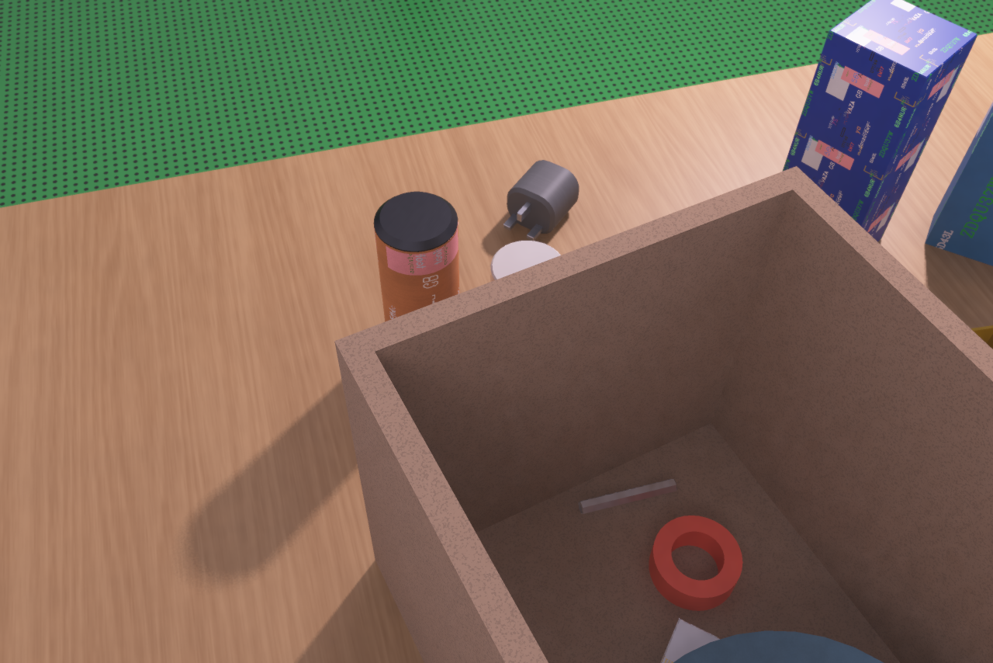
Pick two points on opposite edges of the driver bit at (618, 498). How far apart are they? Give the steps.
Actual size ≈ 6.6 cm
Edge pixels: (579, 508), (676, 484)
Size in pixels = √((676 - 579)² + (508 - 484)²) = 100 px
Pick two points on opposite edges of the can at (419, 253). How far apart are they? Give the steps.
Actual size ≈ 5.0 cm
Edge pixels: (378, 259), (457, 249)
Size in pixels = √((457 - 378)² + (259 - 249)²) = 80 px
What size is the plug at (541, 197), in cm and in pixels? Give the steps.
Actual size ≈ 6.0 cm
Edge pixels: (519, 224), (566, 169)
Size in pixels = √((566 - 519)² + (224 - 169)²) = 72 px
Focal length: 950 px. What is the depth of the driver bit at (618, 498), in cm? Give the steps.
Depth = focal length · actual size / size in pixels = 950 · 6.6 / 100 = 62.7 cm
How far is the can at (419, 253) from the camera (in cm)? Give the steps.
Depth = focal length · actual size / size in pixels = 950 · 5.0 / 80 = 59.4 cm
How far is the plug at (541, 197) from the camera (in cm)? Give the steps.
Depth = focal length · actual size / size in pixels = 950 · 6.0 / 72 = 79.2 cm
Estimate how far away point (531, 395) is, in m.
0.51
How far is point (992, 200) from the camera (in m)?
0.72
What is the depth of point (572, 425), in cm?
55.8
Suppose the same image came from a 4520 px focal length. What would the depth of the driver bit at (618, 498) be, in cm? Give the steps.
Depth = focal length · actual size / size in pixels = 4520 · 6.6 / 100 = 298.3 cm
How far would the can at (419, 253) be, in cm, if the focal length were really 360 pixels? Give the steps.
Depth = focal length · actual size / size in pixels = 360 · 5.0 / 80 = 22.5 cm
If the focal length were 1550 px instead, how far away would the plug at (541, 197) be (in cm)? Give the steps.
Depth = focal length · actual size / size in pixels = 1550 · 6.0 / 72 = 129.2 cm
